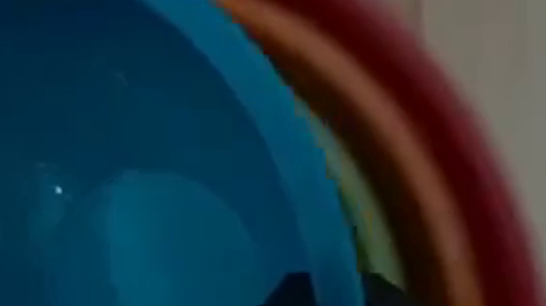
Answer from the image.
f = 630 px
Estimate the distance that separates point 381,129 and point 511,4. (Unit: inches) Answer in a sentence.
That's roughly 5.4 inches.
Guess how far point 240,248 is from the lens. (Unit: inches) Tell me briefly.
Maybe 4.9 inches.
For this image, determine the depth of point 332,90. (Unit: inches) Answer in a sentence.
Its depth is about 6.5 inches.
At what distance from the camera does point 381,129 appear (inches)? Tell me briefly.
6.2 inches from the camera.
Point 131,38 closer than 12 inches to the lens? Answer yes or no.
Yes
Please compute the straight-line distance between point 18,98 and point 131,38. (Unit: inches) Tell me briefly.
1.3 inches
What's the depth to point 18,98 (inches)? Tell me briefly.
Roughly 5.4 inches.
